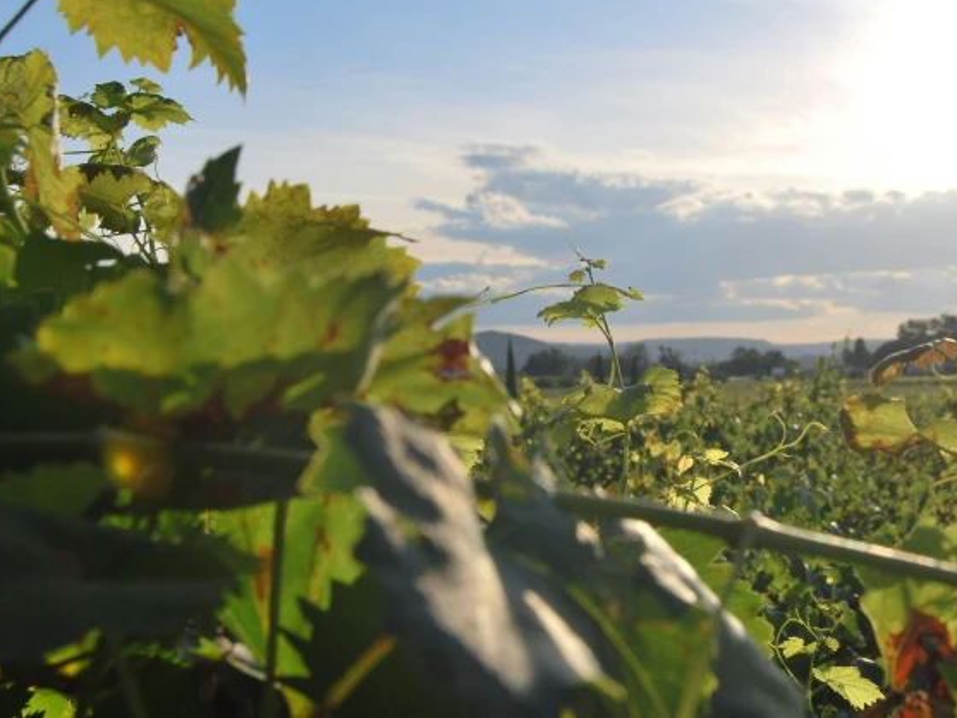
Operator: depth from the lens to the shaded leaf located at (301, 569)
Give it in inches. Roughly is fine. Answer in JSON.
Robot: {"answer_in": 24}
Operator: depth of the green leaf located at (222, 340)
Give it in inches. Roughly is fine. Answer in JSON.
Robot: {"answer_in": 21}
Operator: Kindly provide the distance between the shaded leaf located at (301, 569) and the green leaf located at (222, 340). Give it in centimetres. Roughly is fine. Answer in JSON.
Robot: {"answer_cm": 11}
